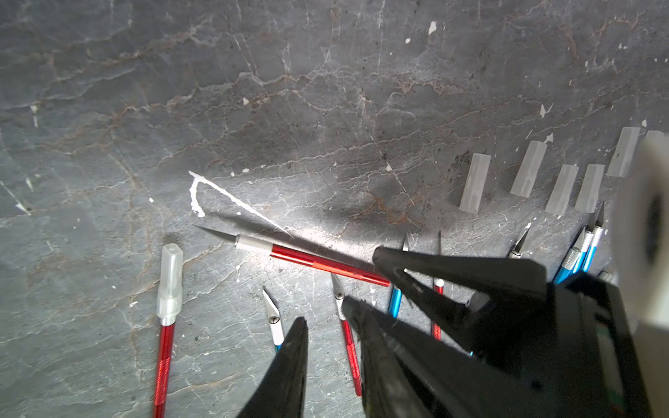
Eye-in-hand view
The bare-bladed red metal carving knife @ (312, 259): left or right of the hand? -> left
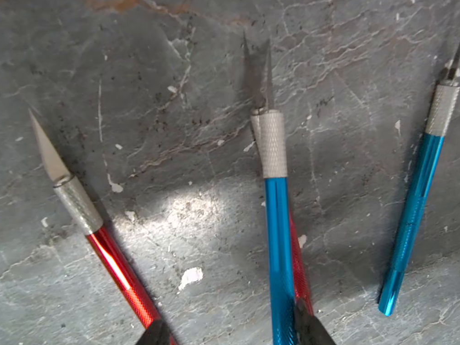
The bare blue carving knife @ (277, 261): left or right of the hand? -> right
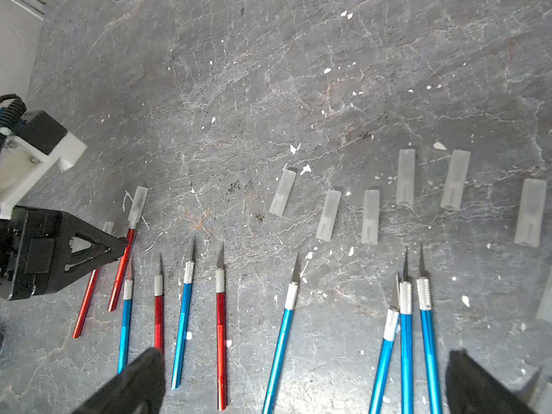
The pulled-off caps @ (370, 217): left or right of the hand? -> right
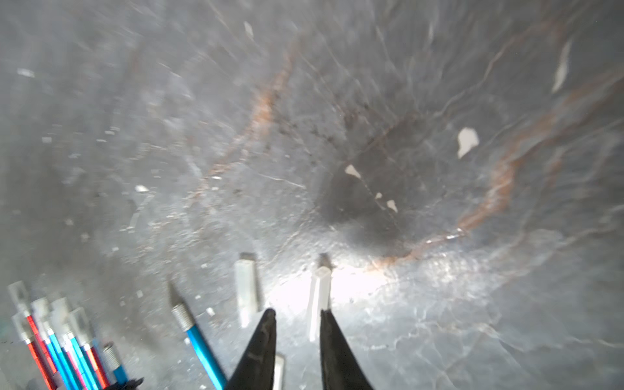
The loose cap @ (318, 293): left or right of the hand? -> right
